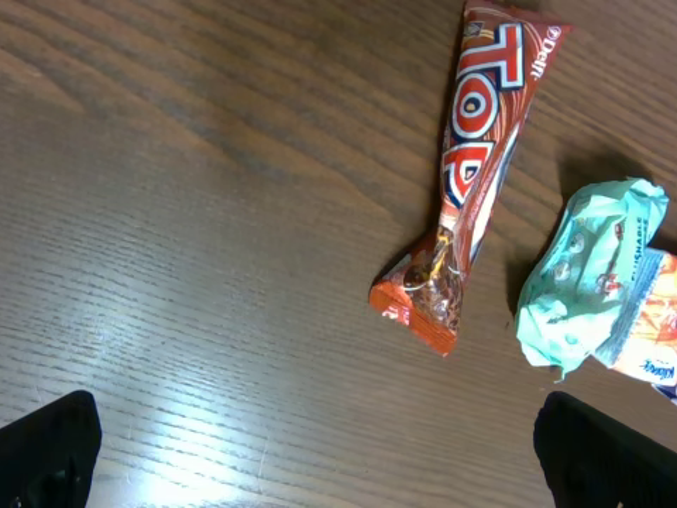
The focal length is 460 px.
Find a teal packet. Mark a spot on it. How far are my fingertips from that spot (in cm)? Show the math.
Where the fingertips would meet: at (312, 417), depth: about 9.5 cm
Teal packet: at (577, 287), depth: about 24.2 cm
Ahead = object depth - fingertip depth = 24.2 - 9.5 = 14.7 cm
Right of the fingertips: about 13.9 cm
Down from the fingertips: about -1.7 cm
Straight-line distance = sqrt(ahead^2 + right^2 + down^2) = sqrt(14.7^2 + 13.9^2 + (-1.7)^2) = 20.3 cm
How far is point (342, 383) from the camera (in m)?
0.268
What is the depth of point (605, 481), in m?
0.073
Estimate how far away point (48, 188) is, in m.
0.219
